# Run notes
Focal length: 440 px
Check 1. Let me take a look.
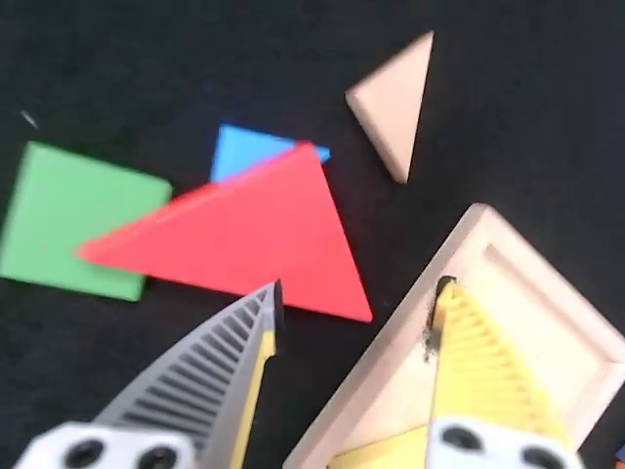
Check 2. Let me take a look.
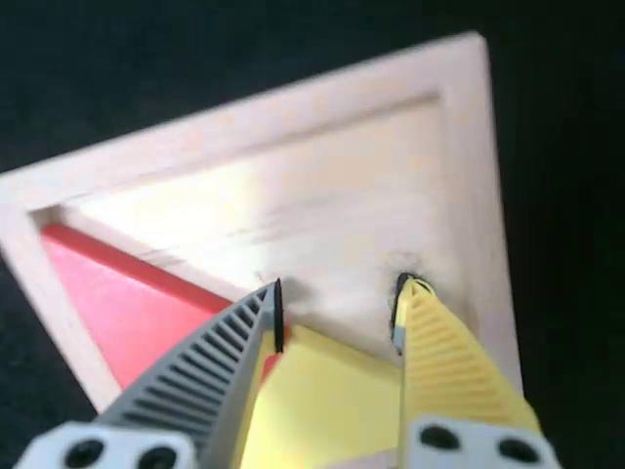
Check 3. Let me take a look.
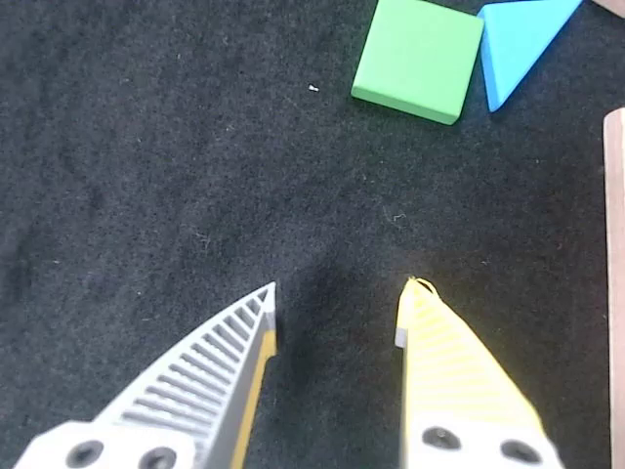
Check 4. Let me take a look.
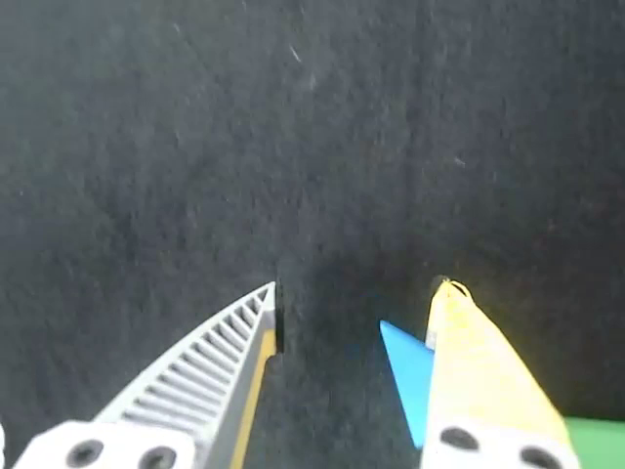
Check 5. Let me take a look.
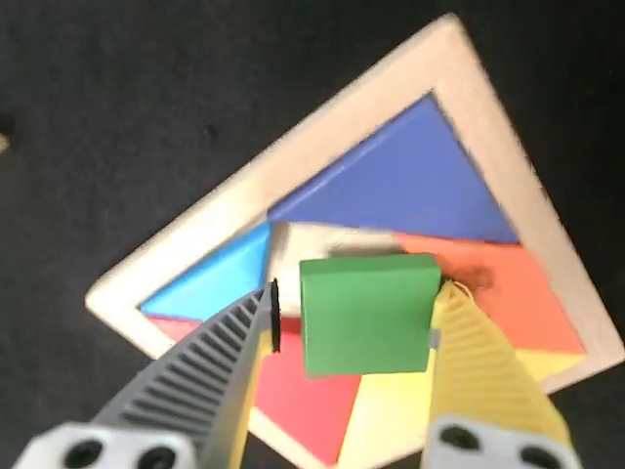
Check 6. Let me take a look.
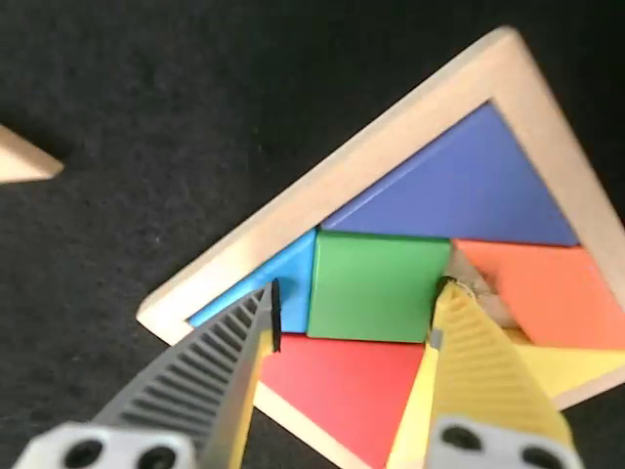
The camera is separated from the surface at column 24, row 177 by 4.3 in.
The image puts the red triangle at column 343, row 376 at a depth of 5.6 in.
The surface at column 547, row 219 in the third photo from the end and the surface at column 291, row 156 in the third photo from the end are 3.5 in apart.
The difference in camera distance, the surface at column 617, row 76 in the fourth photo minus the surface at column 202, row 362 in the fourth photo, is 1.8 in.
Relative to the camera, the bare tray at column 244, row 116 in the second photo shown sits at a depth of 4.0 in.
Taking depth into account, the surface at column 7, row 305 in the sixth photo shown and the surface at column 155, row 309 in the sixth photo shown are 1.9 in apart.
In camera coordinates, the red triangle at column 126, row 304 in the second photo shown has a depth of 4.7 in.
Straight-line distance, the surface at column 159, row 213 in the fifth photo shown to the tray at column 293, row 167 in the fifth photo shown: 1.7 in.
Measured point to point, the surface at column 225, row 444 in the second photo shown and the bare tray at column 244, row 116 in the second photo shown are 2.7 in apart.
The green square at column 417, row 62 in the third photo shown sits 5.9 in from the camera.
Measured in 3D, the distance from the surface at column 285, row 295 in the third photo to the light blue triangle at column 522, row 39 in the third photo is 4.7 in.
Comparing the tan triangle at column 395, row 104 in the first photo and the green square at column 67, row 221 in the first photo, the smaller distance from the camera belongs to the green square.
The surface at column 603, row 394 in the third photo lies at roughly 5.7 in from the camera.
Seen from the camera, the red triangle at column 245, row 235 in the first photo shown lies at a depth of 5.0 in.
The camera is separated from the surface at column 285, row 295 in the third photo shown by 5.8 in.
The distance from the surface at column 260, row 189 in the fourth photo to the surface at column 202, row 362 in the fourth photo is 3.1 in.
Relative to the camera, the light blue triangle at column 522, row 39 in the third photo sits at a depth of 6.1 in.
